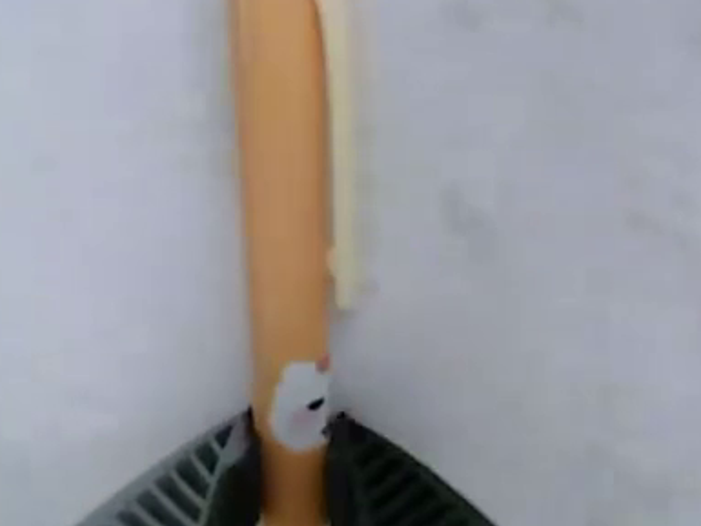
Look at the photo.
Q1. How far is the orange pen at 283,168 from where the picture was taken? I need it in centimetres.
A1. The depth is 12.4 cm.

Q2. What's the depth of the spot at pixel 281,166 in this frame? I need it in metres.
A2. I'd say 0.124 m.

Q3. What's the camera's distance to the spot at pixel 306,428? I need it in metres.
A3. Somewhere near 0.127 m.

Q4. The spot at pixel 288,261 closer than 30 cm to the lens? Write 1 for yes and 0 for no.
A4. 1

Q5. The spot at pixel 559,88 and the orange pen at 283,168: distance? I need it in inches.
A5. Best guess: 1.7 in.

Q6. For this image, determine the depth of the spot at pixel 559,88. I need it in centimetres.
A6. The spot at pixel 559,88 sits about 12.8 cm away.

